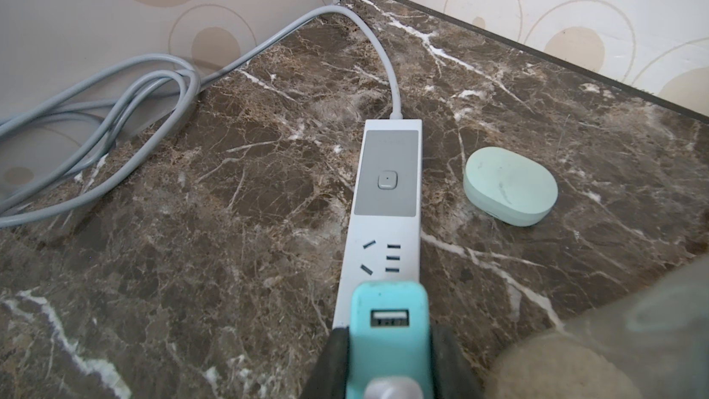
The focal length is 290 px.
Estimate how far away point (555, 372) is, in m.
0.123
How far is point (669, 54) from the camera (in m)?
0.258
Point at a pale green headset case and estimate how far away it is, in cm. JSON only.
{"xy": [509, 186], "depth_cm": 18.4}
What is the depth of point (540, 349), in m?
0.129
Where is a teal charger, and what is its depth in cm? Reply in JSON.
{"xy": [388, 324], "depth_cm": 9.0}
